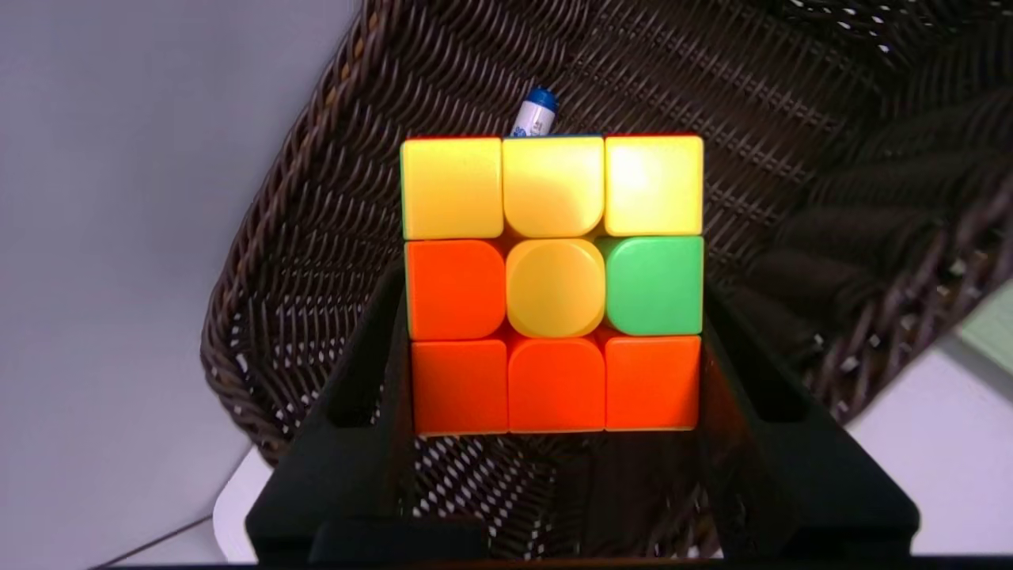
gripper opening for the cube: 2 cm
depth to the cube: 10 cm
